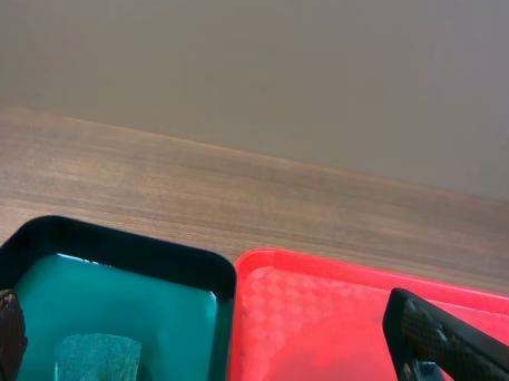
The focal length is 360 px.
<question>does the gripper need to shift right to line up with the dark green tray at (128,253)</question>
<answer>no</answer>
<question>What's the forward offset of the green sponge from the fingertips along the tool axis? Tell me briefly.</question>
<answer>Close to 8.1 centimetres.</answer>
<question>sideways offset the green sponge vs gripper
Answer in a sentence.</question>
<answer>It's 6.6 centimetres to the left.</answer>
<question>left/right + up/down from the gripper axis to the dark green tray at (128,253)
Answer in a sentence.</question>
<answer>Move 6.9 centimetres to the left and 12.9 centimetres down.</answer>
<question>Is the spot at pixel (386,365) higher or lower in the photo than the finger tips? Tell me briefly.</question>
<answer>The spot at pixel (386,365) is lower in the photo.</answer>
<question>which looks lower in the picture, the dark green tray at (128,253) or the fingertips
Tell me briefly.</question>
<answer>The fingertips are lower in the picture.</answer>
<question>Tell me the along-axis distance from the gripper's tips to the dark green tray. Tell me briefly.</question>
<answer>19.3 centimetres or so.</answer>
